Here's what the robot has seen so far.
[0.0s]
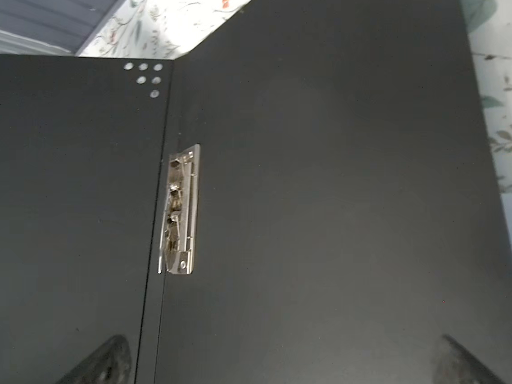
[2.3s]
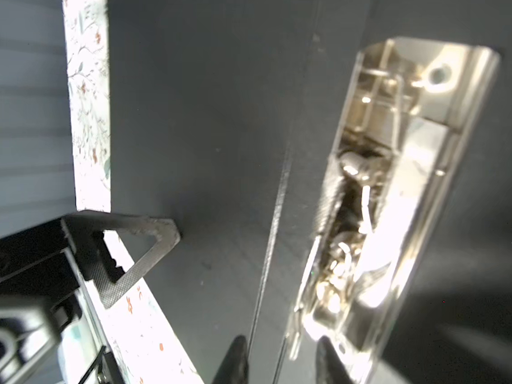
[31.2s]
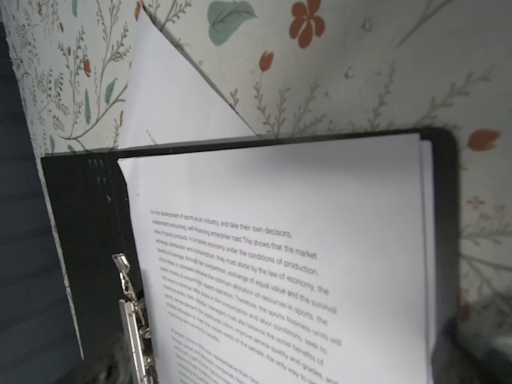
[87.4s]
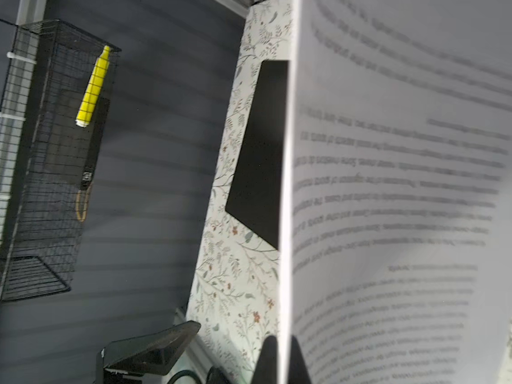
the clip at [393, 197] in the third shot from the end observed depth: 8.2 cm
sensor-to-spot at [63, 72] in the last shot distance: 54.8 cm
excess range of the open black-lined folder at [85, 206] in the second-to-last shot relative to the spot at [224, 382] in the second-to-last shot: 13.6 cm
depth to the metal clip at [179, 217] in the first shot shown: 26.1 cm
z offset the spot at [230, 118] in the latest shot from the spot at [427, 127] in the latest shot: 58.0 cm
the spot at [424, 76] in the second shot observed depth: 7.1 cm
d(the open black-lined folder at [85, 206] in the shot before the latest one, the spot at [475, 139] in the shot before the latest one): 34.6 cm
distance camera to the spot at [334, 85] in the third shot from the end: 9.2 cm
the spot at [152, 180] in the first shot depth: 28.6 cm
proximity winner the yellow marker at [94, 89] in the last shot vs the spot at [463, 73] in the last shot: The spot at [463, 73] in the last shot
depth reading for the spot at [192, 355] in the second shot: 21.4 cm
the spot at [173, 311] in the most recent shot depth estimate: 79.4 cm
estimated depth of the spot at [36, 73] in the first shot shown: 29.0 cm
